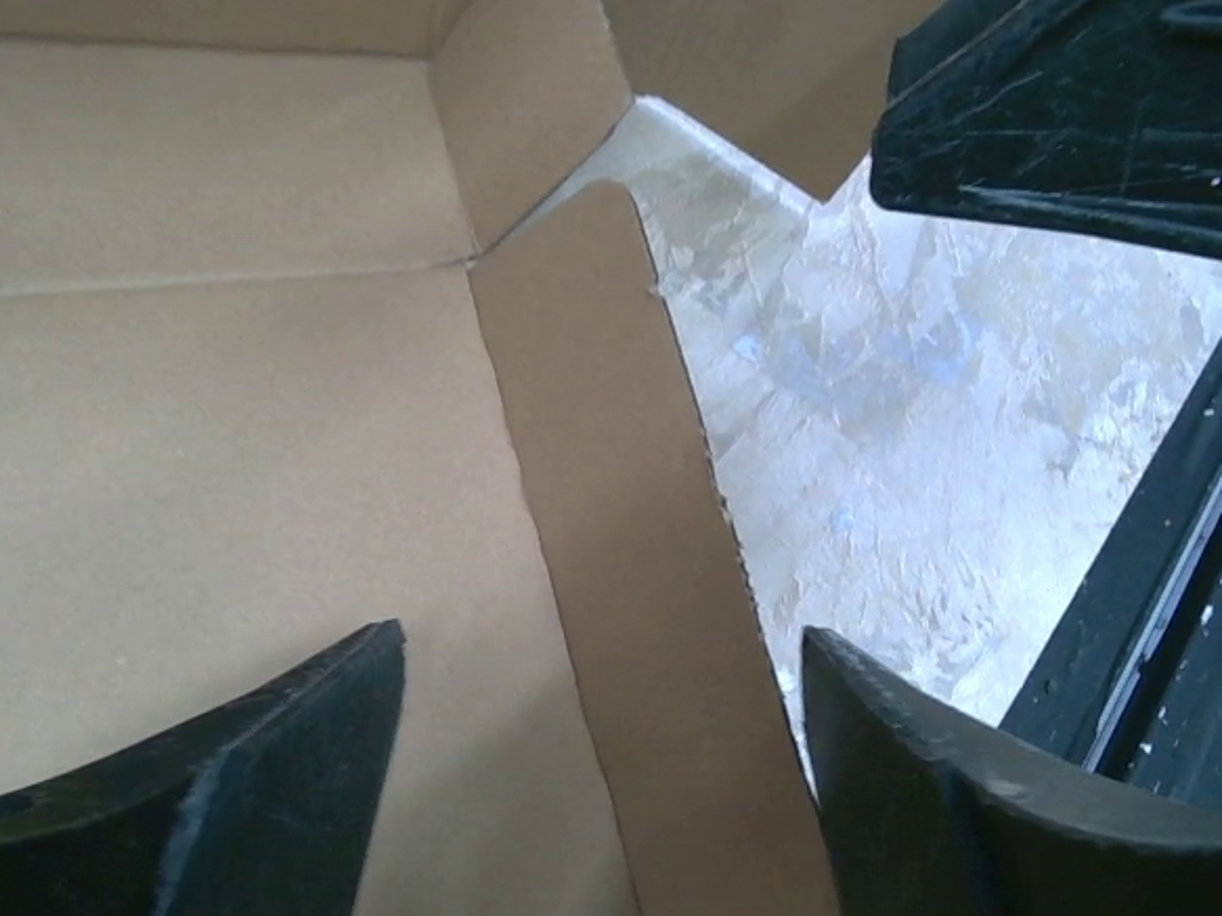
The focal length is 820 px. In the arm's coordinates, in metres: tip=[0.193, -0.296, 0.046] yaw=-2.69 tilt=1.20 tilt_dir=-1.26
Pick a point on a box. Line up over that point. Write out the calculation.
Box: at (298, 388)
Spot straight below the gripper: (551, 671)
Offset right in the image ≈ -0.059 m
Offset up in the image ≈ 0.057 m
Image right, in the arm's axes = (cos(yaw), sin(yaw)) = (cos(-2.69), sin(-2.69)) = (-0.900, -0.436)
Image up, in the arm's axes = (-sin(yaw), cos(yaw)) = (0.436, -0.900)
Move = offset right × image right + offset up × image up = -0.059 × (-0.900, -0.436) + 0.057 × (0.436, -0.900) = (0.078, -0.026) m
New position = tip + move = (0.193, -0.296) + (0.078, -0.026) = (0.271, -0.322) m
Distance to move = √(0.078² + (-0.026)²) = 0.082 m
Lined up before the move (within 0.02 m)? 0.082 ≥ 0.02, so no
